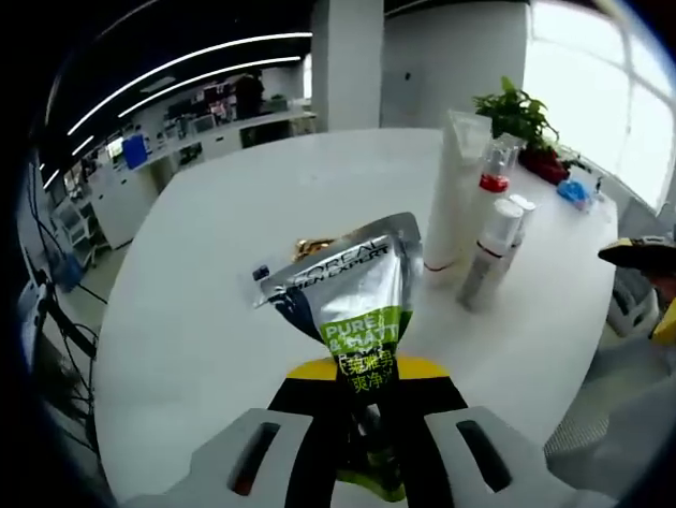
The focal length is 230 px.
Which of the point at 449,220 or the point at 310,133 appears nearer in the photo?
the point at 449,220

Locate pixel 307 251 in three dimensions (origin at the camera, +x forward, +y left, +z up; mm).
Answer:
(301, 41, 3)

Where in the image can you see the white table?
(209, 275)

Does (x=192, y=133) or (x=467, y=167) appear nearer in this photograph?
(x=467, y=167)

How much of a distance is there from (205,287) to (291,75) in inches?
227.01

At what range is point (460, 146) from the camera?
0.138 m

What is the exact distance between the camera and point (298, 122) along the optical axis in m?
2.253

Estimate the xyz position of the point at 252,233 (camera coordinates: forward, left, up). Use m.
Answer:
(0.347, 0.138, 0.033)

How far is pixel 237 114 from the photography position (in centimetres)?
305.0

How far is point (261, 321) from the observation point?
8.74 inches

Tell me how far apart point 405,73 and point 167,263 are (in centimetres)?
333.5

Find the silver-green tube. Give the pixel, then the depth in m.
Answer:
(354, 307), 0.107 m

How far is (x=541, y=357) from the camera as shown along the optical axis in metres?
0.149

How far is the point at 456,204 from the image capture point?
17.1cm

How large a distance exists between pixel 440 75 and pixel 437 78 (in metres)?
0.067

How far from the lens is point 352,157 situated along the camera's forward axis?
627mm

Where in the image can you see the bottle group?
(483, 216)

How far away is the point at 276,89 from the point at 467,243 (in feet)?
18.783

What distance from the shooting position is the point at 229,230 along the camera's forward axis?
36.1 centimetres

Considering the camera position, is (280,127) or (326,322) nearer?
(326,322)
